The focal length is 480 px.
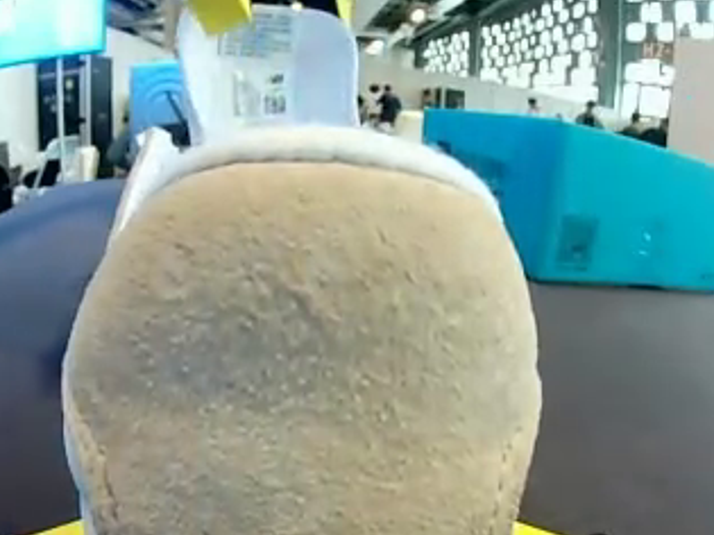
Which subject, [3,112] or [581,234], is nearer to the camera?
[581,234]

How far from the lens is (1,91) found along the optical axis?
2.98 m

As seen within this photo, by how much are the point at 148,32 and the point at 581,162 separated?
20.621 ft

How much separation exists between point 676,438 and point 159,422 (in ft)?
0.81

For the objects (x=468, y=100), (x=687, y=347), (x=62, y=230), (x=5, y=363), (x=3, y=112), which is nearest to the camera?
(x=5, y=363)

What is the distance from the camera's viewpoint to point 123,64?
4663 mm

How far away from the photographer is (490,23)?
669.2 cm

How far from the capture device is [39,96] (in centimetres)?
367.5

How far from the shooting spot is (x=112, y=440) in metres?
0.05

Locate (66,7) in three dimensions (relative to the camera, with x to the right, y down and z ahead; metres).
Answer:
(-1.099, -1.105, 1.456)

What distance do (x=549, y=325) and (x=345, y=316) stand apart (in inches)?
11.55

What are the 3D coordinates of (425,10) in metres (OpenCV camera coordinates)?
(1.164, -4.115, 6.779)

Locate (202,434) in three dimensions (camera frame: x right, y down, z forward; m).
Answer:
(-0.019, 0.020, 0.053)

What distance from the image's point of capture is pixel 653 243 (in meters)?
0.41

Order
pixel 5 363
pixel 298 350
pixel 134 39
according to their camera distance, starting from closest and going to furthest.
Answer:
pixel 298 350 → pixel 5 363 → pixel 134 39

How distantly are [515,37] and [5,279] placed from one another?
7592 mm

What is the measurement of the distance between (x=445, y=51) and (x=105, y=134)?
511.3cm

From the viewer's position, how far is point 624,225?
396 mm

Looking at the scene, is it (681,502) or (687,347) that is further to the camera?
(687,347)

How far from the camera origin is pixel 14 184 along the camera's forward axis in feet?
9.89

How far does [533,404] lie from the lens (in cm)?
6.6

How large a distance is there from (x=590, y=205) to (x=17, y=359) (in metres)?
0.44

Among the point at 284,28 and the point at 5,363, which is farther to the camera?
the point at 5,363
